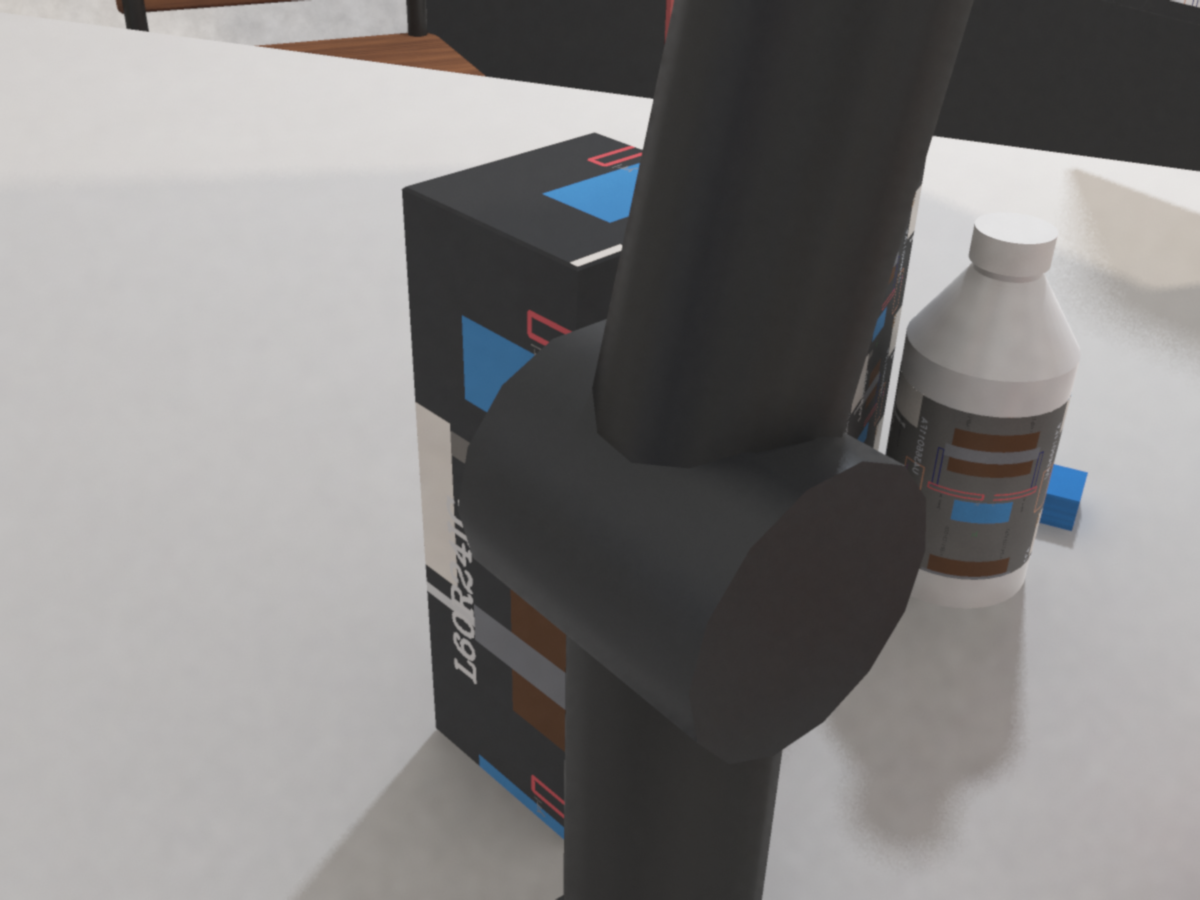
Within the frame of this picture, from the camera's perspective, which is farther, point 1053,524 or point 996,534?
point 1053,524

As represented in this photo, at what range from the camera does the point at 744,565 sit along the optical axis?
211 mm

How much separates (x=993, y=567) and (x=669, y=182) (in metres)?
0.350

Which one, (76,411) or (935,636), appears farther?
(76,411)

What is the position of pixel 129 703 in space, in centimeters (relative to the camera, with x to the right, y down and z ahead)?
(-17.3, 9.3, 47.2)

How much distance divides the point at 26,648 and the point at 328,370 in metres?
0.238

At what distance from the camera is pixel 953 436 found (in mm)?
490

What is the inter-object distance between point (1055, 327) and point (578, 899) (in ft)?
0.960

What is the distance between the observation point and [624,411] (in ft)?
0.757

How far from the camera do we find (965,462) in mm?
493

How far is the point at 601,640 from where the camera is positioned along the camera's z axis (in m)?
0.237

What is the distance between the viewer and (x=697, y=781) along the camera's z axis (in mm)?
261

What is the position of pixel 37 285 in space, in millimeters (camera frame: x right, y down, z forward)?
(-337, -98, 767)

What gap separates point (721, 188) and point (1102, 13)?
1960 millimetres

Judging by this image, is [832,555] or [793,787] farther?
[793,787]

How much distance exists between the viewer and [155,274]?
2.573 ft

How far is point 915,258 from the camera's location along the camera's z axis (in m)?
0.830
